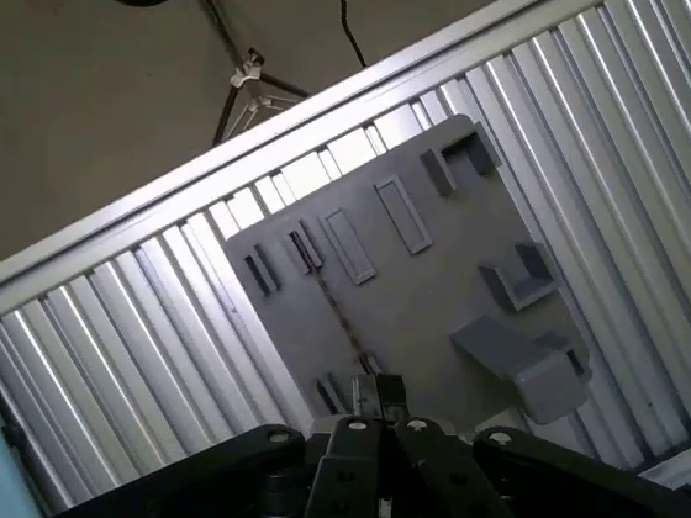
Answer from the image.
The camera sees the ram @ [335, 302] at a depth of thirty-six centimetres.
The distance from the camera to the plate @ [436, 292] comes out to thirty-seven centimetres.
The photo places the point at [164, 127] at a depth of one hundred ten centimetres.
Straight-line distance, the ram @ [335, 302] to the plate @ [436, 292]: eight centimetres.
The camera is separated from the point at [676, 132] by thirty-seven centimetres.
The real-world distance between the point at [164, 127] and the point at [653, 433] is approximately one hundred seven centimetres.
The distance from the camera to the point at [265, 398] is thirty-seven centimetres.
Seen from the camera, the point at [653, 433] lies further off than the point at [402, 434] by about twenty-seven centimetres.
